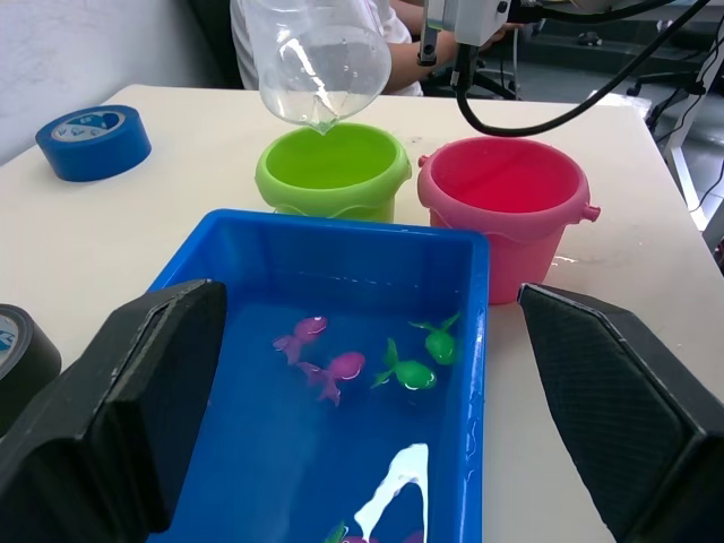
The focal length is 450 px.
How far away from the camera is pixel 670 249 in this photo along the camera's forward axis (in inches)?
15.43

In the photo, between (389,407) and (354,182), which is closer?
(389,407)

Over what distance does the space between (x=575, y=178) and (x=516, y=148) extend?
0.053 meters

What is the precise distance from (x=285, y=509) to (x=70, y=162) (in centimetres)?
51.1

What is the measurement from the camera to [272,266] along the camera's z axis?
33.0 cm

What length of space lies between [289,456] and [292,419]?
23 millimetres

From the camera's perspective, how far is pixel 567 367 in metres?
0.082

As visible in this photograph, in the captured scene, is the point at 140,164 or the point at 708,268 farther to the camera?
the point at 140,164

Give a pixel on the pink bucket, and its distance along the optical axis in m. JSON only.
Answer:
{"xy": [503, 204], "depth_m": 0.376}

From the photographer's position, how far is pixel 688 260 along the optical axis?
0.381 m

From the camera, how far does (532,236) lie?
0.286 metres

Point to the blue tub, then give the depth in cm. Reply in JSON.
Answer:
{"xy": [467, 339], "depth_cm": 23.1}

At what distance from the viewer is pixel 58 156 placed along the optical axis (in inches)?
21.28

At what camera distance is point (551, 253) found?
1.053ft

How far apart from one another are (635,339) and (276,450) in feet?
0.757

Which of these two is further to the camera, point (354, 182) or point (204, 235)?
point (354, 182)

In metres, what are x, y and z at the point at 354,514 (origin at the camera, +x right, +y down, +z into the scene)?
(-0.002, 0.127, 0.230)

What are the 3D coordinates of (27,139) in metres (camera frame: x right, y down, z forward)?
(-0.447, -0.176, 0.597)

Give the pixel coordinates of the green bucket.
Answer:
(332, 169)

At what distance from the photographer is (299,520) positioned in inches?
9.03
